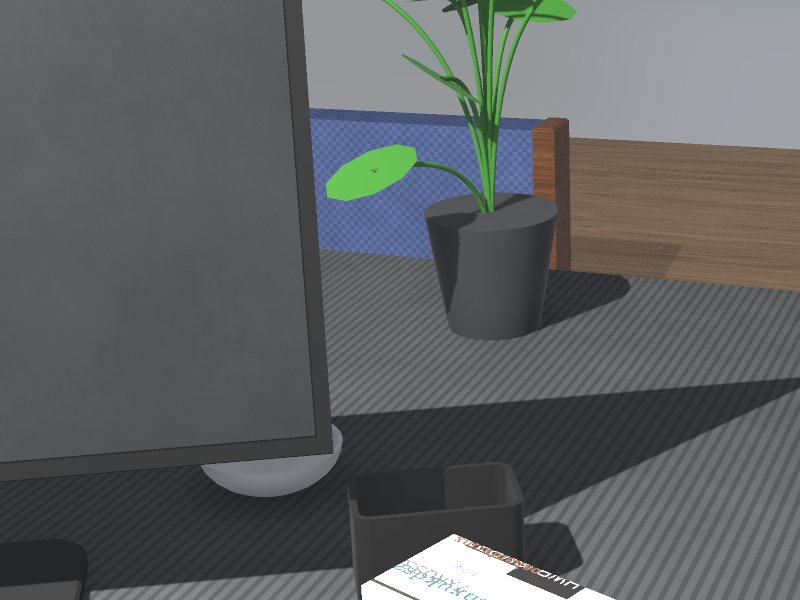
please estimate depth for the spot at (785, 293) 128.4 cm
How far into the scene is the bin @ (429, 528), counting from the camera? 83.6 cm
Is the distance from the camera to the spot at (49, 497) smaller than the distance from the camera to the spot at (162, 209)? Write 1 for yes and 0 for no. 0
So how far is the bin @ (429, 528) from the spot at (545, 257)? 41.3 cm
Find the distance between the spot at (456, 182) and the camera. 303.4 cm
Let me know the depth of the spot at (545, 257). 120.7 cm
Is it more than 50 cm from the camera to the spot at (83, 404)? Write 1 for yes and 0 for no. 1
